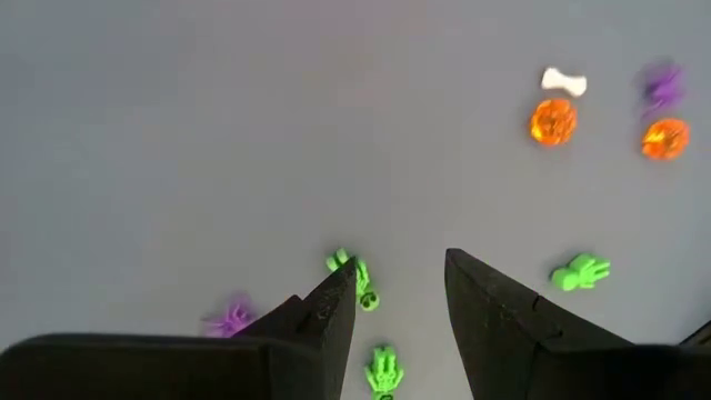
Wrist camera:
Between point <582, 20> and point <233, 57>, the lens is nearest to point <233, 57>.
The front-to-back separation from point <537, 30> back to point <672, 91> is 3.4 cm.
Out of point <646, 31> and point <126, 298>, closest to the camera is point <126, 298>.
